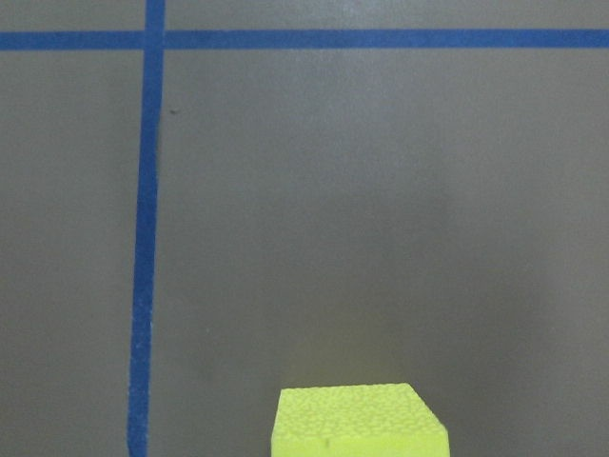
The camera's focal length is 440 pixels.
<question>Is the spot at pixel (29, 123) less than 44 centimetres out from the lens? Yes or no?</question>
<answer>yes</answer>
<question>how far away is the spot at pixel (116, 271) from the camera in this shot</question>
<answer>21.4 centimetres</answer>
<question>What's the distance to the spot at pixel (75, 373) from the camera position?</question>
<answer>21.0 centimetres</answer>
<question>For this image, determine the depth of the spot at pixel (286, 83).</question>
<answer>22.0 centimetres</answer>
<question>What's the distance from my viewpoint to the spot at pixel (148, 130)?</question>
<answer>21.9 centimetres</answer>
<question>How far away does the spot at pixel (255, 116) sit from the point where this was shot?</question>
<answer>21.9 centimetres</answer>
<question>How far from the camera would you say the spot at pixel (461, 79) is?</question>
<answer>21.9 centimetres</answer>
